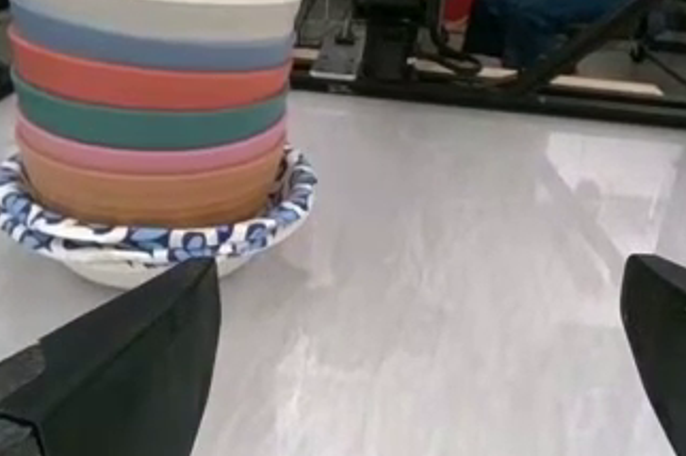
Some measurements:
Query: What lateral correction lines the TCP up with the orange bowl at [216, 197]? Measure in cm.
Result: 9.1 centimetres to the left
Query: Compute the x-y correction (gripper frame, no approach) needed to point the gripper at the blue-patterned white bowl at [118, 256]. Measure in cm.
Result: 13.7 centimetres to the left, 11.2 centimetres down
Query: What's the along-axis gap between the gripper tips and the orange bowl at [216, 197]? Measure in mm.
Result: about 265 millimetres
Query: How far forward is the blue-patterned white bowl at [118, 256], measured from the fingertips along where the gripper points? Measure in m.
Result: about 0.229 metres
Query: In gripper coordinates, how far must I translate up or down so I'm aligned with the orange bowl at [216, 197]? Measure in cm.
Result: 9.2 centimetres down
